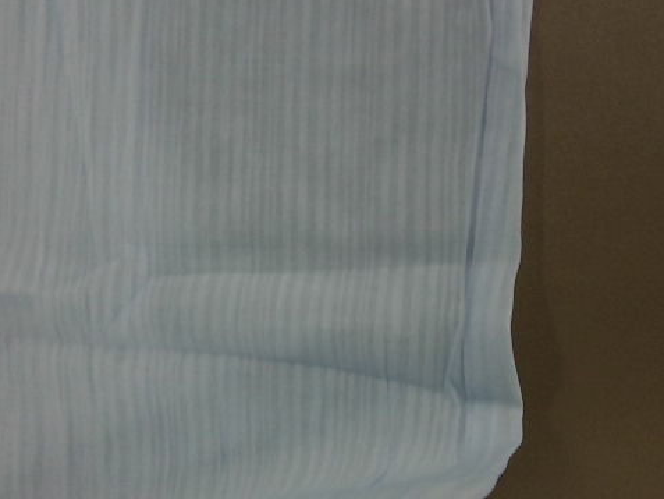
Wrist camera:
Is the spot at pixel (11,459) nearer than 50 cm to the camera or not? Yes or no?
Yes.
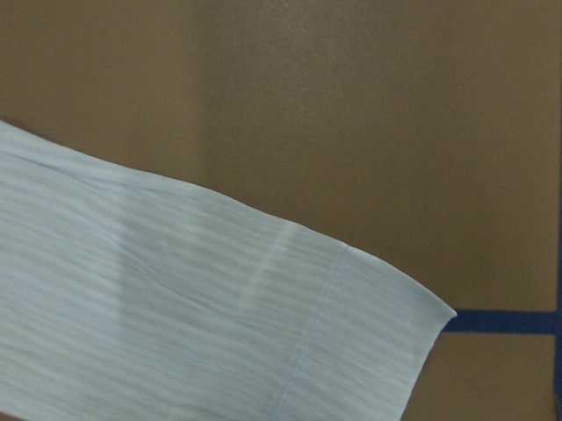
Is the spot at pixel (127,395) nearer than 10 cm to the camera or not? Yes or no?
No.
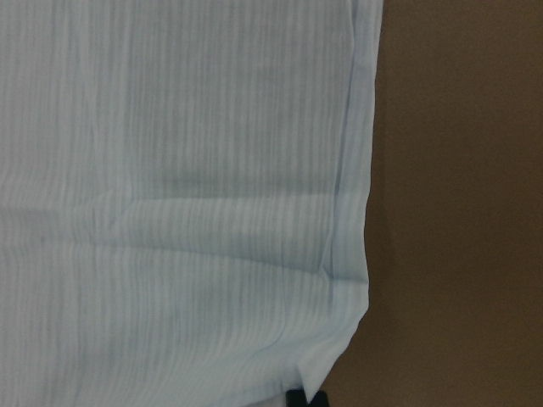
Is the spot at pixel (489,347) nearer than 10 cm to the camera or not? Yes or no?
No.
